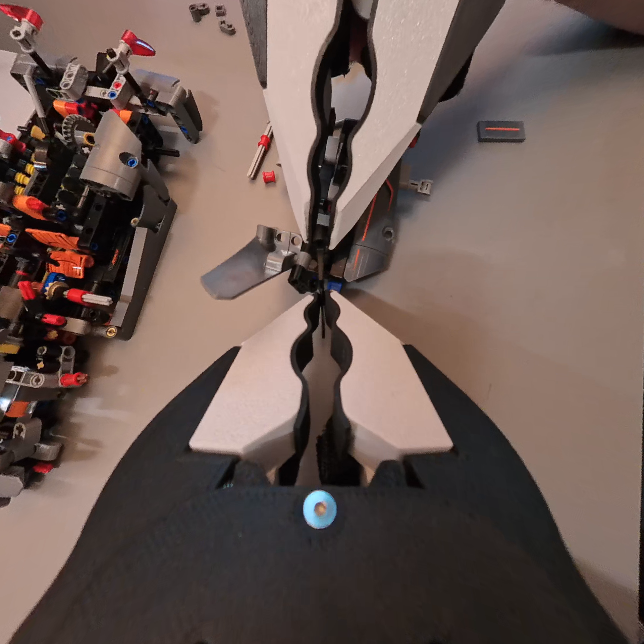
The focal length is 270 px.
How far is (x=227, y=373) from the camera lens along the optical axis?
0.273ft

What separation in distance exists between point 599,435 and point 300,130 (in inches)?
8.77

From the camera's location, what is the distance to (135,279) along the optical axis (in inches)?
6.67

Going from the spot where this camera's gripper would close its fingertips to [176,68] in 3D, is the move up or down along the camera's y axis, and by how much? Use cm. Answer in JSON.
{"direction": "up", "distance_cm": 19.4}

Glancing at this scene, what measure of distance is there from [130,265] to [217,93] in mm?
158

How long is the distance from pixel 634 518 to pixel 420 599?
0.638 ft

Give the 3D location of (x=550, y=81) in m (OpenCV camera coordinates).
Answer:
(0.177, -0.186, 0.209)

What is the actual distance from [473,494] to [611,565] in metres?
0.171

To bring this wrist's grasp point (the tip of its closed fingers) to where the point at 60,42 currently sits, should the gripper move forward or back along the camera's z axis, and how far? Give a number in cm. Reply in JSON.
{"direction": "forward", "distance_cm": 8.2}

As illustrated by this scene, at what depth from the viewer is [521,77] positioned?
211mm

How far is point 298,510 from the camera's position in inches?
1.93

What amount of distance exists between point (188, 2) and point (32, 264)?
0.889 feet

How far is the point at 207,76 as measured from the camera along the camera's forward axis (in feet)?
0.724

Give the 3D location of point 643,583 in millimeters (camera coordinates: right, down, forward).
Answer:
(176, 143, 148)

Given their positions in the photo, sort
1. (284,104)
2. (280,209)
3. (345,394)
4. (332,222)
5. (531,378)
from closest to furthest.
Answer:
(345,394), (284,104), (332,222), (531,378), (280,209)

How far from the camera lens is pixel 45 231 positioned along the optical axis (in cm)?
15.4

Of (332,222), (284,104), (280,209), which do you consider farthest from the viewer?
(280,209)

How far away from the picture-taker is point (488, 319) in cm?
17.0

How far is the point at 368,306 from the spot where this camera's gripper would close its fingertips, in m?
0.038

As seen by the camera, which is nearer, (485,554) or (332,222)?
(485,554)

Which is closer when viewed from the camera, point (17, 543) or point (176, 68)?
point (17, 543)

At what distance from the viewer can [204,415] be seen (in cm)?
7.1

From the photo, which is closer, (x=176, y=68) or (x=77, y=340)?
(x=77, y=340)

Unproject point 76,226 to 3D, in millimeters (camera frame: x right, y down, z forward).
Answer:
(-153, -60, 169)

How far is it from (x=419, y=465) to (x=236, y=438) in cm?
4.3

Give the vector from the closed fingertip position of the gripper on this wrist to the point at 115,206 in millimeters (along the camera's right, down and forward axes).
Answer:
(-132, -58, 20)

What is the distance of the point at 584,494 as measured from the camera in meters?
0.147
